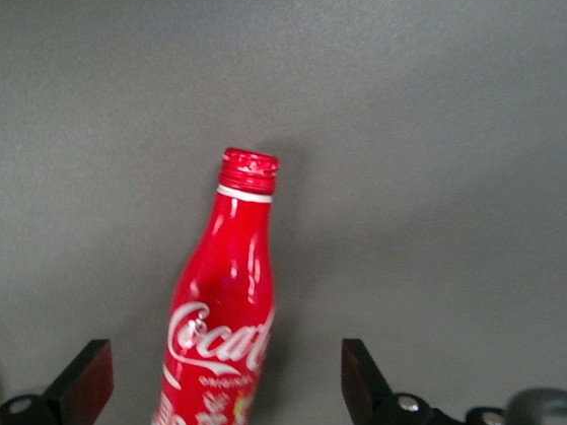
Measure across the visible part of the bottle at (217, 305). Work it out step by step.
Real size ≈ 4.8 cm
Opposite edges: (173, 298), (273, 315)
Size in pixels = √((273 - 173)² + (315 - 298)²) = 101 px
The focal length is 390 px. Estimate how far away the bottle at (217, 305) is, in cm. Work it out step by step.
Distance = focal length × real size / size in pixels = 390 × 4.8 / 101 = 18.5 cm
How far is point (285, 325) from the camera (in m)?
0.225
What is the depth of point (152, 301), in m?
0.222
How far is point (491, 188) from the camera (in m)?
0.212
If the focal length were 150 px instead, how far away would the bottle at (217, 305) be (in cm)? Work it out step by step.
Distance = focal length × real size / size in pixels = 150 × 4.8 / 101 = 7.1 cm
